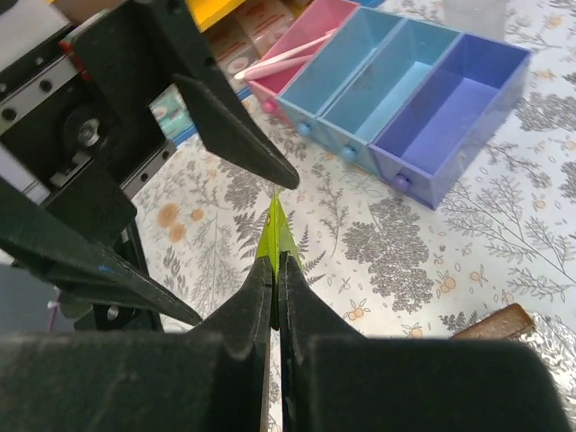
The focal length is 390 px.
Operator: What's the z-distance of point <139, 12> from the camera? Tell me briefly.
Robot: 186 mm.
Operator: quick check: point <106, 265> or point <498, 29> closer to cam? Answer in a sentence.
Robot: The closer one is point <106, 265>.
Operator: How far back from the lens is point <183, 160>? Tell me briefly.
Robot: Somewhere near 626 mm.
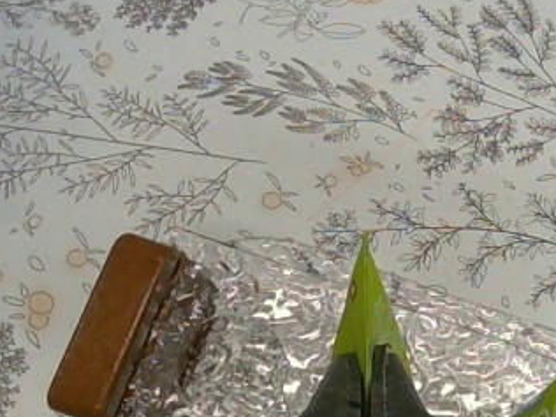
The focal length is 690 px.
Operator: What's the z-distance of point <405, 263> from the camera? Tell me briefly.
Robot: 298 mm.
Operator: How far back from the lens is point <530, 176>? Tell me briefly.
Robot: Somewhere near 305 mm.
